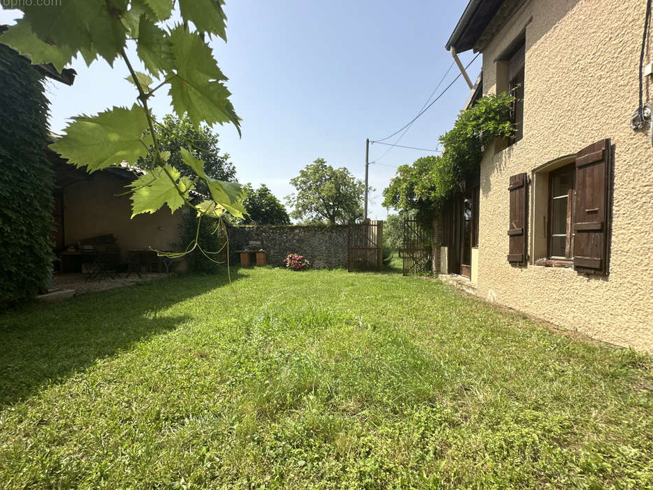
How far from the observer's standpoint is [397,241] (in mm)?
19311

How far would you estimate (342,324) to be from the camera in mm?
3850

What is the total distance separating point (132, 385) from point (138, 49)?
2.70 meters

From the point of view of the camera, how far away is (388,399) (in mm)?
2166

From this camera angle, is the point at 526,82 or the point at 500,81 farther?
the point at 500,81

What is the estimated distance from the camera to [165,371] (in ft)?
8.12

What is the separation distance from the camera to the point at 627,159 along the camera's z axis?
3130 millimetres

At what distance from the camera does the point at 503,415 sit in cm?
199

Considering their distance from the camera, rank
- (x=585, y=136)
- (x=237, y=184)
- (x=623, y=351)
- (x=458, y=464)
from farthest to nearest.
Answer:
(x=585, y=136), (x=623, y=351), (x=458, y=464), (x=237, y=184)

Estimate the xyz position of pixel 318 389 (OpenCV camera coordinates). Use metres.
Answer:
(-0.07, 1.20, 2.28)

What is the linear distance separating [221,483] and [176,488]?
23cm

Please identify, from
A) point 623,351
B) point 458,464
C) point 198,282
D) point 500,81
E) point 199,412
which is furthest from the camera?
point 198,282

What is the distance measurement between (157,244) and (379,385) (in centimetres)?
935

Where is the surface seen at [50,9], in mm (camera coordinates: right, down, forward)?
(-352, -298, 350)

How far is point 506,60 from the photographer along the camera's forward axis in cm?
554

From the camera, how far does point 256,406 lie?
2031mm

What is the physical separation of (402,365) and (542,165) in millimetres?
3698

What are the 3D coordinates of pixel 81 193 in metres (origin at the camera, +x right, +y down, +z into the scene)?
(-8.09, -1.66, 8.87)

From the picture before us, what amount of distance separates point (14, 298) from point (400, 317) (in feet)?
19.4

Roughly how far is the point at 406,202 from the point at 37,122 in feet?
29.1

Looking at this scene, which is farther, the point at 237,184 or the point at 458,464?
the point at 458,464

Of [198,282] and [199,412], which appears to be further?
[198,282]

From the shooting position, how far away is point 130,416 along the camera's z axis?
1872 millimetres
